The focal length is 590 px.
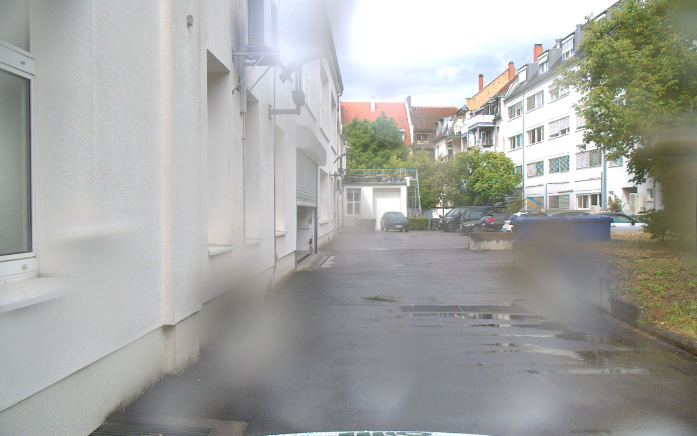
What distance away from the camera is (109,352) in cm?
415

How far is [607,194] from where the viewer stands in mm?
41571

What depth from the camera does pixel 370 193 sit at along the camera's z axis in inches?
2037

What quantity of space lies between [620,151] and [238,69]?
8097mm

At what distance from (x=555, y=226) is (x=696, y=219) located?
15.9 feet

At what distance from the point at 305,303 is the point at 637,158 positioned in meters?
7.49

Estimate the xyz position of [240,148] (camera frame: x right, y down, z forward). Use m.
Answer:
(-1.63, -0.90, 8.42)

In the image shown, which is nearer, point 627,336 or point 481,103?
point 627,336

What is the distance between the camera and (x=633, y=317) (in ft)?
27.8

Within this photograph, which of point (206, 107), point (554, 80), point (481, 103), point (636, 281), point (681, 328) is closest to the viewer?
point (206, 107)

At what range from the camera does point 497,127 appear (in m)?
65.5

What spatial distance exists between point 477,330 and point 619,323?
2164mm

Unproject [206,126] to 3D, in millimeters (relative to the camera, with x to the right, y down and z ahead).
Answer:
(-1686, -952, 6681)

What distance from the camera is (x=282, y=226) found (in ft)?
45.6

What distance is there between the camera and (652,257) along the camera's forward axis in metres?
10.2

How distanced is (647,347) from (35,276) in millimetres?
6691

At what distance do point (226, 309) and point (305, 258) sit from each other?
470 inches

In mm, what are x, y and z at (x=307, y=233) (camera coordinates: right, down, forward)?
(-1773, 696, 22291)

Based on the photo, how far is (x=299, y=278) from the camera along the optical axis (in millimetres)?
13919

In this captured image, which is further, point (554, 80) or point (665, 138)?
point (554, 80)

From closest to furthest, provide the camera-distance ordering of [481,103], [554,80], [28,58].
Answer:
1. [28,58]
2. [554,80]
3. [481,103]

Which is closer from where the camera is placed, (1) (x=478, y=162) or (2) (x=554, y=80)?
(2) (x=554, y=80)

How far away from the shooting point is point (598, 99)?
35.5 ft
